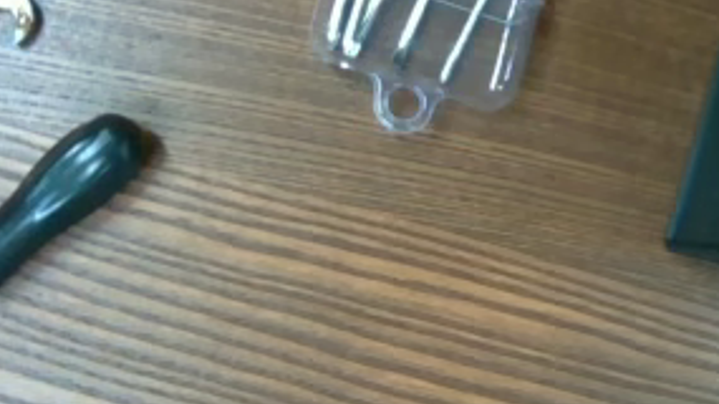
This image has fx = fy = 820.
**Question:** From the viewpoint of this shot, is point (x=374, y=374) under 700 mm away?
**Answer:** Yes.

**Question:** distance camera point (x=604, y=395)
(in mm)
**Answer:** As far as I can tell, point (x=604, y=395) is 296 mm from the camera.

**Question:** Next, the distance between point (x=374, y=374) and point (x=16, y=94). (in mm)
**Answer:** The vector from point (x=374, y=374) to point (x=16, y=94) has a length of 152 mm.

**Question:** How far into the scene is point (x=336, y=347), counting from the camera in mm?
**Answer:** Relative to the camera, point (x=336, y=347) sits at a depth of 293 mm.

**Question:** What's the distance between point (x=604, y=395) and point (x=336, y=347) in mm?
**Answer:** Point (x=604, y=395) and point (x=336, y=347) are 102 mm apart.

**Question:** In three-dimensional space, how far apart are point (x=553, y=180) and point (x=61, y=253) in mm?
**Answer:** Measured in 3D, the distance from point (x=553, y=180) to point (x=61, y=253) is 171 mm.

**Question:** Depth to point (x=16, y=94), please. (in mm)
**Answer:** As far as I can tell, point (x=16, y=94) is 289 mm from the camera.

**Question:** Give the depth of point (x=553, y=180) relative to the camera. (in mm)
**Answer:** The distance between the lens and point (x=553, y=180) is 294 mm.

